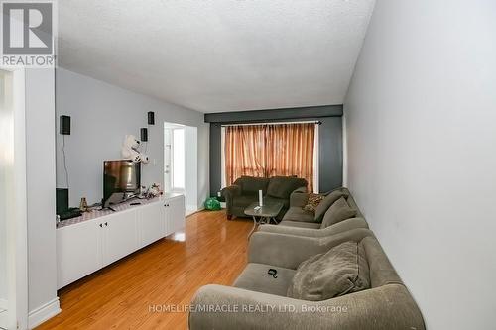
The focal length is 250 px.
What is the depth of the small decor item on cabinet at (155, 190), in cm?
407.4
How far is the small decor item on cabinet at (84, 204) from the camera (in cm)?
301.6
